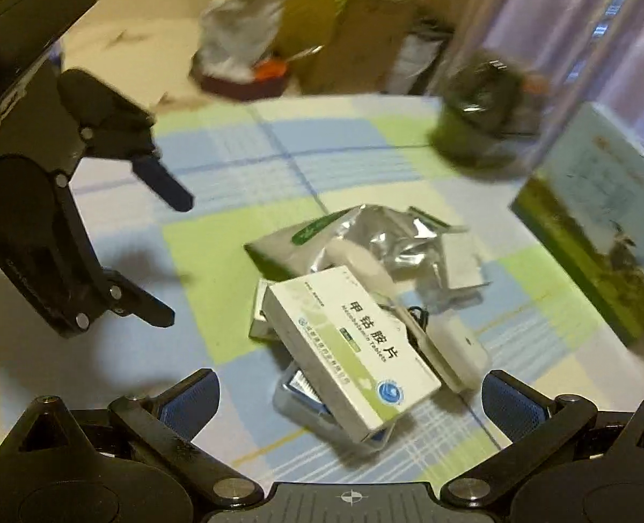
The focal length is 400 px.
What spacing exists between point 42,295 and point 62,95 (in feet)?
0.35

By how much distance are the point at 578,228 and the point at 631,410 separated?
24.1cm

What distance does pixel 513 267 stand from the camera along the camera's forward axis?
1.433ft

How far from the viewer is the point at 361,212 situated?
34.8 cm

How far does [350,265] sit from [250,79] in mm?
905

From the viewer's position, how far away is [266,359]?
0.28 m

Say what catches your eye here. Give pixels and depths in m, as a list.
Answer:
- silver foil pouch (352, 238): 0.331 m
- milk carton case (620, 232): 0.390 m

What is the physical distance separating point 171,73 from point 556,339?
1186mm

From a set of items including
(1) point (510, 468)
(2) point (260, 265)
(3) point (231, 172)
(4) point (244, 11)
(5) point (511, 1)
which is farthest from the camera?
(5) point (511, 1)

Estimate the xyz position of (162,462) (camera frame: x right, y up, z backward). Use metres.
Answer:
(-0.031, -0.037, -0.065)

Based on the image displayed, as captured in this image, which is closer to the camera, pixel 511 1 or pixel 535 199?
pixel 535 199

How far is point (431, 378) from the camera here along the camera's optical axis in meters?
0.24

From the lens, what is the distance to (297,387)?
0.24 meters

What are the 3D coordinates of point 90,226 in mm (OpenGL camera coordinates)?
(-202, 32, -309)

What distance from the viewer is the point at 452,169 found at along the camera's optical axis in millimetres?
542

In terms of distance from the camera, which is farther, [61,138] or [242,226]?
[242,226]

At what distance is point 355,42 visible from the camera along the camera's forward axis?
1.14 m

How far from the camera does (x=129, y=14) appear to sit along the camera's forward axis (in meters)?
1.28
